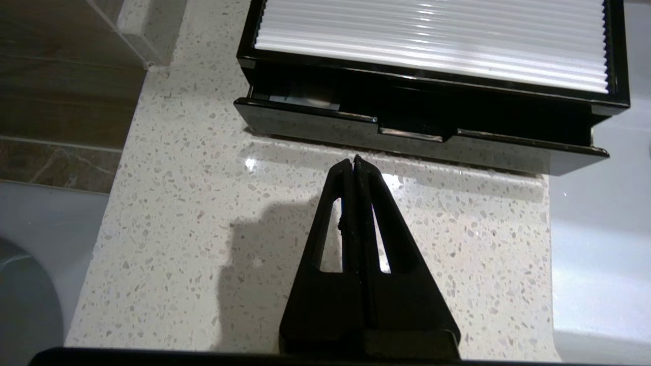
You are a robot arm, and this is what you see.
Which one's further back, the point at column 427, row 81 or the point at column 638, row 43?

point at column 638, row 43

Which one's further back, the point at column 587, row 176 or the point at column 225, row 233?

point at column 587, row 176

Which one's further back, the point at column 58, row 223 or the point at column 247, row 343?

point at column 58, row 223

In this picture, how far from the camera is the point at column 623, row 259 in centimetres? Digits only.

34.6

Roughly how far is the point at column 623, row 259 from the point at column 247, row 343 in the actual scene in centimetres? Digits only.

39.3

